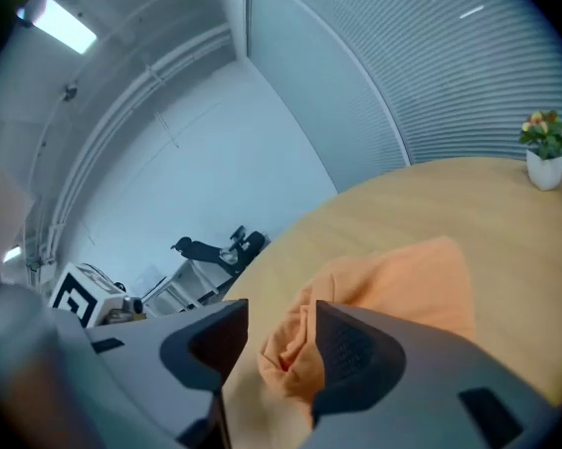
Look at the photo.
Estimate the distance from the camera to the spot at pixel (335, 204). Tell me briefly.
Somewhere near 56.0 centimetres.
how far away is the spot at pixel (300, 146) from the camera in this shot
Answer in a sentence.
The depth is 163.6 centimetres.
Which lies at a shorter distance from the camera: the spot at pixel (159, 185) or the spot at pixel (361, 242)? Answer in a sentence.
The spot at pixel (361, 242) is nearer the lens.
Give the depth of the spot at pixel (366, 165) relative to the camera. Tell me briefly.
104.2 centimetres.
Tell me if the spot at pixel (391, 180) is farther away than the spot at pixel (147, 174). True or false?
false
